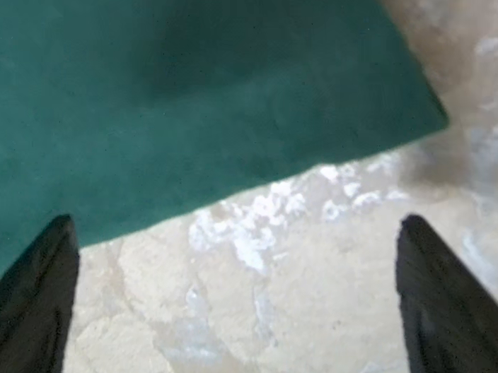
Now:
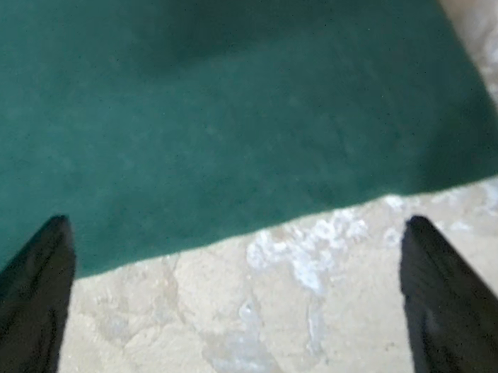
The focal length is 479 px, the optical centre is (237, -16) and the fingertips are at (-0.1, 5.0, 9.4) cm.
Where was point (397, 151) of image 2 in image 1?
[326, 118]
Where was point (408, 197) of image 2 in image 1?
[342, 166]
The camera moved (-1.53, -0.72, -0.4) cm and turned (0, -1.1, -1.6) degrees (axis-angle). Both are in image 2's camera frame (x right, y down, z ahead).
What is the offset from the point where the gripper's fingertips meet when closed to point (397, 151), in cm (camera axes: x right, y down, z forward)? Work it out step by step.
Match in image 1: (326, 118)
Lens distortion: small
Corrected for the turn = (326, 118) rotated by (0, 1.1, 1.6) degrees = (332, 121)
Disparity in x = 332 - 397 = -65 px
Pixels from centre = 332 - 237 = 95 px
Depth = (focal length · move right - pixels from centre · move ahead) / disparity = (479 · (-1.53) - 95 · (-0.4)) / (-65) = (-732.87 - (-38)) / (-65) = -694.87 / (-65) = 10.7 cm
Right of the camera ≈ 3.6 cm
Down from the camera ≈ 3.5 cm
Offset = (right, down, depth) - fingertips = (3.6, 3.5, 10.7) - (-0.1, 5.0, 9.4) = (3.7, -1.5, 1.3) cm
Between the fingers? no
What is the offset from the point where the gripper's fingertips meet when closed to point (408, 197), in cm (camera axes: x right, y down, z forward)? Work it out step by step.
Match in image 1: (342, 166)
Lens distortion: small
Corrected for the turn = (342, 166) rotated by (0, 1.1, 1.6) degrees = (347, 170)
Disparity in x = 347 - 408 = -61 px
Pixels from centre = 347 - 237 = 110 px
Depth = (focal length · move right - pixels from centre · move ahead) / disparity = (479 · (-1.53) - 110 · (-0.4)) / (-61) = (-732.87 - (-44)) / (-61) = -688.87 / (-61) = 11.3 cm
Right of the camera ≈ 4.1 cm
Down from the camera ≈ 4.7 cm
Offset = (right, down, depth) - fingertips = (4.1, 4.7, 11.3) - (-0.1, 5.0, 9.4) = (4.2, -0.3, 1.9) cm
Between the fingers? no
